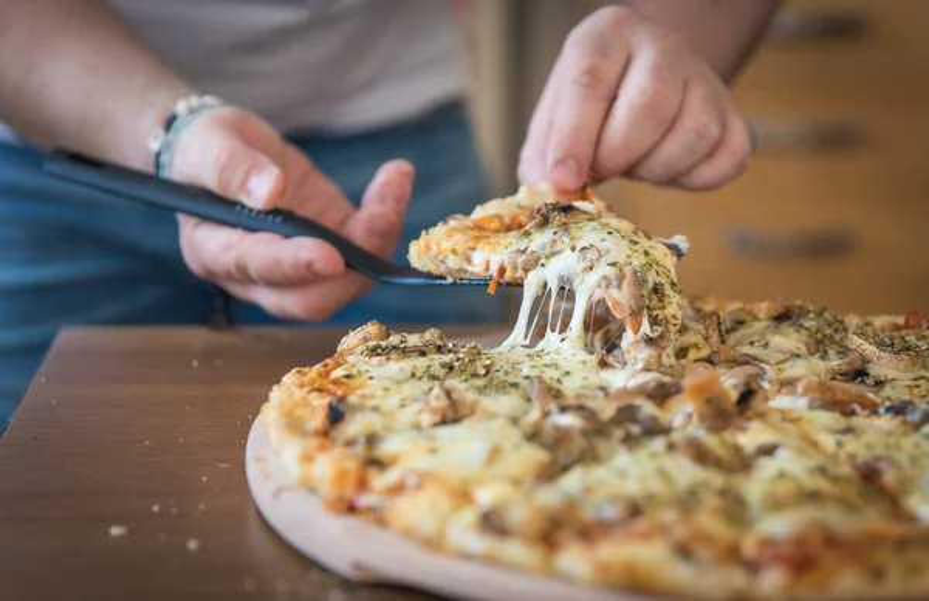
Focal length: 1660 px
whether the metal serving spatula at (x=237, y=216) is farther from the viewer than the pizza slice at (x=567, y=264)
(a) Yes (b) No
a
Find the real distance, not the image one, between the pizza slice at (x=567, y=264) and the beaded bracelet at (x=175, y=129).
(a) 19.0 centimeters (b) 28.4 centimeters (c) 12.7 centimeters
b
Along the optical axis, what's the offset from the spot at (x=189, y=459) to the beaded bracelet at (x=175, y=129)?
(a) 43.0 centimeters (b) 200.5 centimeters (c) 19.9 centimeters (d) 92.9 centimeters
c
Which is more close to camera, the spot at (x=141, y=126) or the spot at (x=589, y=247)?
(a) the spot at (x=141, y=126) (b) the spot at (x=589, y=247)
b
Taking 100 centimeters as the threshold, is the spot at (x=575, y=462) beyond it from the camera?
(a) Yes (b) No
b
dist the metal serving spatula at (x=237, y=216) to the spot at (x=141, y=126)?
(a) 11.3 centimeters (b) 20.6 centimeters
a
